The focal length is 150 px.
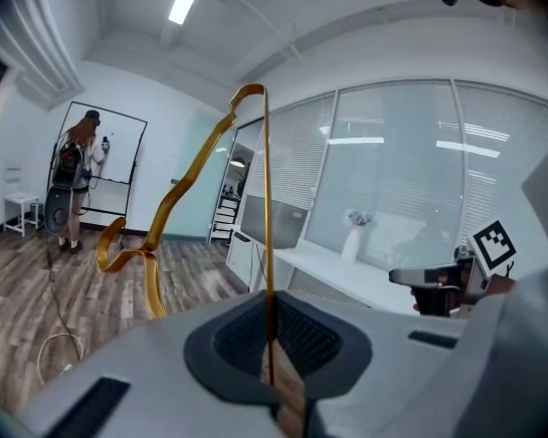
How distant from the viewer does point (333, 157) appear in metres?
1.257

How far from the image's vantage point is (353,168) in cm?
112.0

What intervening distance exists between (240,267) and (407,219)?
182.1cm

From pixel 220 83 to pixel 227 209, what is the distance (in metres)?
2.564

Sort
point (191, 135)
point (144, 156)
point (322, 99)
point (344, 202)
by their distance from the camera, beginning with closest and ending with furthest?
point (344, 202), point (322, 99), point (144, 156), point (191, 135)

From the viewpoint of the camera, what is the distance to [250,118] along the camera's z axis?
239.1 centimetres

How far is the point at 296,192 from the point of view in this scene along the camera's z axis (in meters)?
1.489

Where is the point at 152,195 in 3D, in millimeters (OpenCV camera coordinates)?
(-1923, -374, 2011)

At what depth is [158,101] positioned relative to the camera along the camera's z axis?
67.11 inches

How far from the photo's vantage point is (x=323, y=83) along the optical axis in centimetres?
141.8

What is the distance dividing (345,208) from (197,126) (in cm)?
268.7

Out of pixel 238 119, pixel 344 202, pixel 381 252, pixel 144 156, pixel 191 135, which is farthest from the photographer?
pixel 238 119

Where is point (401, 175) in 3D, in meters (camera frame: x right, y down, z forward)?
(0.894, -0.306, 0.860)

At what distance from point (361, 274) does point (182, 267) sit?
1.870m

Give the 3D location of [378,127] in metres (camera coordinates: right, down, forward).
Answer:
(0.861, -0.758, 0.993)

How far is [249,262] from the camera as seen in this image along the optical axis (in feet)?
5.884

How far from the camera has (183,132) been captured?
211.5 cm

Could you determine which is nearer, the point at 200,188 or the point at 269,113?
the point at 269,113

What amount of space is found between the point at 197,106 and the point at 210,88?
1.637 ft

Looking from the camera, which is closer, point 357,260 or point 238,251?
point 357,260

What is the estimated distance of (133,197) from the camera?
1.818m

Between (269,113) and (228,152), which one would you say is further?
(228,152)

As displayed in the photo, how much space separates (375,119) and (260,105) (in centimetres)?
196.9
